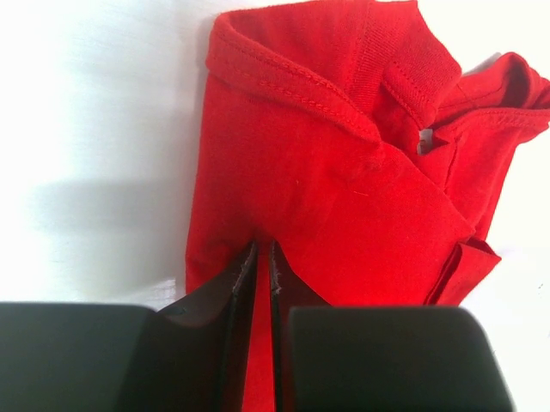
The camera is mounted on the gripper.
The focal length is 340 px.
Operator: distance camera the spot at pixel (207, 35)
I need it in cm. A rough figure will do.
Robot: 12
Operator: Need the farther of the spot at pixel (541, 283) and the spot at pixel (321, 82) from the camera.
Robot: spot at pixel (541, 283)
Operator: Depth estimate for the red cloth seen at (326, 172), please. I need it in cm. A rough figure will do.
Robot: 14
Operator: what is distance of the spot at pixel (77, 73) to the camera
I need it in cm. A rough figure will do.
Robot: 10
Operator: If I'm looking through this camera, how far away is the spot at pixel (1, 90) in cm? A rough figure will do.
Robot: 9
